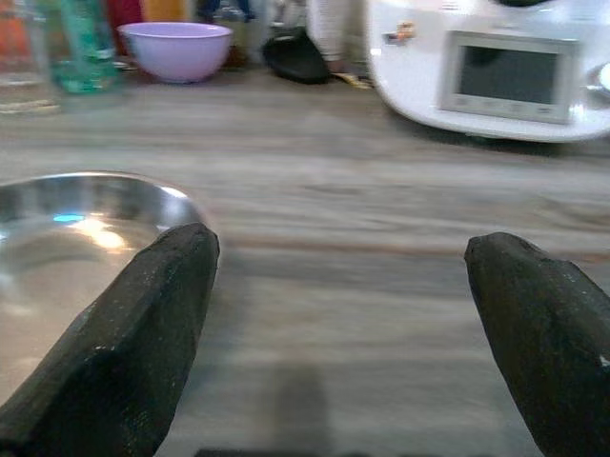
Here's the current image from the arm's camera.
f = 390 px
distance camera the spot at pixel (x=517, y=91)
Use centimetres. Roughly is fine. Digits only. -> 36
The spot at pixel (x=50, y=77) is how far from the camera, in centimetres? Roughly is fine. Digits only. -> 40
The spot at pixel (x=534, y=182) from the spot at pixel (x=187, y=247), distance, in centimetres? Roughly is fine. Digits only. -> 30
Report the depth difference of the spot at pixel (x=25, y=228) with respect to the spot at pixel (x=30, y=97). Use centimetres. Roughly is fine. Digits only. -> -19
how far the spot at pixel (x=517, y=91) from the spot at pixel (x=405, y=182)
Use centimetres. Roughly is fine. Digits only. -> 17
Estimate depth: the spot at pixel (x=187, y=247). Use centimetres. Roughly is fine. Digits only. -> 8
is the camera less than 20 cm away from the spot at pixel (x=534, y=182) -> No.
